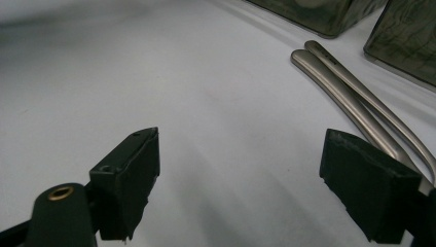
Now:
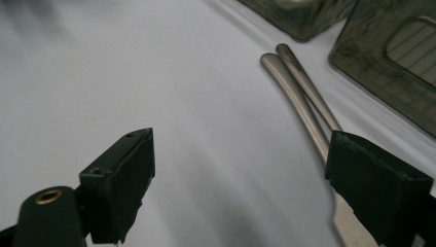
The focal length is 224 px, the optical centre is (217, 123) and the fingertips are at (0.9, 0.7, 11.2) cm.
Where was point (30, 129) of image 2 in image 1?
[48, 139]
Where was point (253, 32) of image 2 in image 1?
[277, 32]
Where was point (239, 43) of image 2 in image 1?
[264, 43]
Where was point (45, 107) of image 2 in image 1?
[64, 116]
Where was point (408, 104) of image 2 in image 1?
out of view
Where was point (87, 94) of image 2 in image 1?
[109, 101]
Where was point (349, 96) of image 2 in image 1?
[395, 86]
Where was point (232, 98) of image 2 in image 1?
[267, 96]
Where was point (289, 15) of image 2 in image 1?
[314, 13]
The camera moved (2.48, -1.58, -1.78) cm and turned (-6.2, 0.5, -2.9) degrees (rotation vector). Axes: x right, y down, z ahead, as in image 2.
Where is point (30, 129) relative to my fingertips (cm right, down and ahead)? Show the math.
In image 1: (48, 139)
Lens distortion: small
Without the rotation = (48, 139) rotated by (6.2, -0.5, 2.9) degrees = (45, 106)
Shift in y = 106 - 129 = -23 px
Pixels from centre = 106 - 123 = -17 px
Depth = (focal length * move down - pixels from centre * move ahead) / shift = (224 * (-1.58) - (-17) * (-1.78)) / (-23) = (-353.92 - 30.26) / (-23) = -384.18 / (-23) = 16.7 cm
Right of the camera: about -14.1 cm
Down from the camera: about 0.4 cm
Offset = (right, down, depth) - fingertips = (-14.1, 0.4, 16.7) - (0.9, 0.7, 11.2) = (-15.0, -0.3, 5.5) cm
Between the fingers? no
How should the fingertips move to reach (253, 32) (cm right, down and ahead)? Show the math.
In image 1: (277, 32)
Lens distortion: small
Without the rotation = (277, 32) rotated by (6.2, -0.5, 2.9) degrees = (283, 6)
Shift in x = 283 - 253 = 30 px
Pixels from centre = 283 - 217 = 66 px
Depth = (focal length * move right - pixels from centre * move ahead) / shift = (224 * 2.48 - 66 * (-1.78)) / 30 = (555.52 - (-117.48)) / 30 = 673 / 30 = 22.4 cm
Right of the camera = (x - centre x) * depth / focal length = (253 - 217) * 22.4 / 224 = 3.6 cm
Down from the camera = (y - centre y) * depth / focal length = (32 - 123) * 22.4 / 224 = -9.1 cm
Offset = (right, down, depth) - fingertips = (3.6, -9.1, 22.4) - (0.9, 0.7, 11.2) = (2.7, -9.8, 11.2) cm
Between the fingers? no
